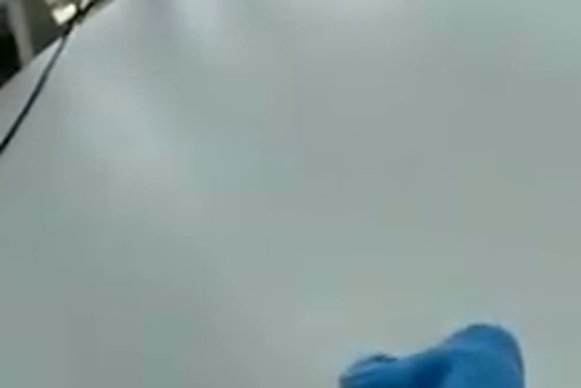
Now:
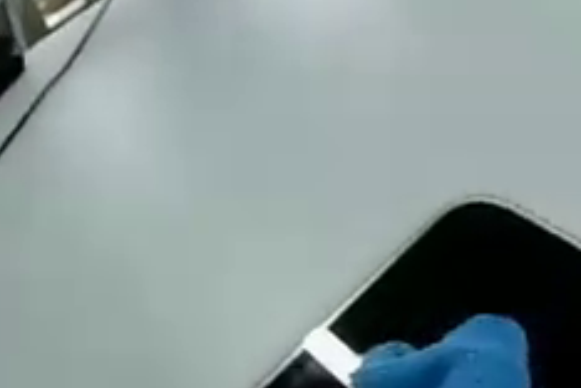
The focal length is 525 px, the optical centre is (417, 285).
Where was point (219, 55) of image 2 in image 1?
[142, 148]
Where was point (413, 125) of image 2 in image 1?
[327, 299]
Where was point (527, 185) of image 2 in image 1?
out of view
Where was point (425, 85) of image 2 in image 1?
[353, 227]
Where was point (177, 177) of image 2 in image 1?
[78, 335]
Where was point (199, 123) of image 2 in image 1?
[107, 254]
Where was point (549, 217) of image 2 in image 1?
out of view
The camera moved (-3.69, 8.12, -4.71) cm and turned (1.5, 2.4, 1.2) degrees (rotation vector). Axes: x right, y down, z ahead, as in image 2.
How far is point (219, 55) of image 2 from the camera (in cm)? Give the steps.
In image 1: (142, 148)
Lens distortion: too large to triangulate
Depth by eye ≈ 29.7 cm
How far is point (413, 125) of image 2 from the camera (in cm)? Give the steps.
In image 1: (327, 299)
Lens distortion: small
Without the rotation = (327, 299) rotated by (-1.5, -2.4, -1.2) degrees = (305, 315)
Disparity in y = 315 − 125 = 190 px
Pixels from centre = 315 − 285 = 30 px
Depth = (focal length × move down − pixels from centre × move ahead) ÷ disparity = (525 × 8.12 − 30 × (-4.71)) ÷ 190 = (4263 − (-141.3)) ÷ 190 = 4404.3 ÷ 190 = 23.2 cm
